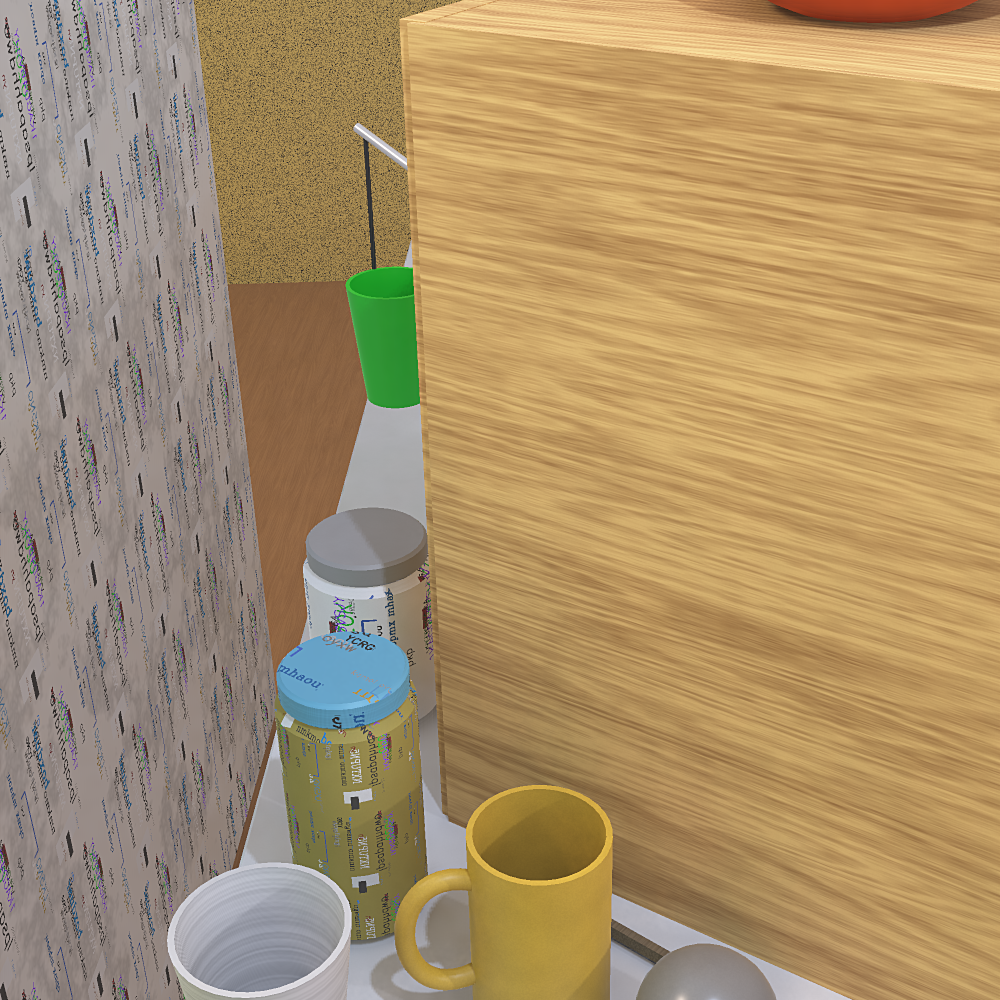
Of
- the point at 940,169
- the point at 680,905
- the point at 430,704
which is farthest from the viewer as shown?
the point at 430,704

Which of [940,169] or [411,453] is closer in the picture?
[940,169]

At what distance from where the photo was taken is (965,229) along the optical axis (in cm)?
53.1

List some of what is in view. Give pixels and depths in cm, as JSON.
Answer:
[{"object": "jar", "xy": [353, 771], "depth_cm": 70.6}]

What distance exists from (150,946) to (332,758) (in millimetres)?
943

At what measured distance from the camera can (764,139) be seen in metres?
0.561

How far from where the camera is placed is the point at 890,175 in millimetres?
539

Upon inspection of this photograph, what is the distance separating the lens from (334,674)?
713mm

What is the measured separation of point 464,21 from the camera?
0.631 meters

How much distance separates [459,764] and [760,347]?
330 mm

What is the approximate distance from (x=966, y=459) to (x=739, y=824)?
0.238 meters

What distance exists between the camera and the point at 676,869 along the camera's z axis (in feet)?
2.482

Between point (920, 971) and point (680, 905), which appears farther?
point (680, 905)

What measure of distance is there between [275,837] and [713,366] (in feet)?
1.304

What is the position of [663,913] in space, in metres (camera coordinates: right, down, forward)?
(0.086, 0.219, 0.776)

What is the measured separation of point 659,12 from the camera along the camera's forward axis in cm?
63.8

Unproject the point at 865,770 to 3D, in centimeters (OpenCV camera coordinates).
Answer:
(16.4, 12.2, 66.1)

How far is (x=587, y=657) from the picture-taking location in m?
0.729
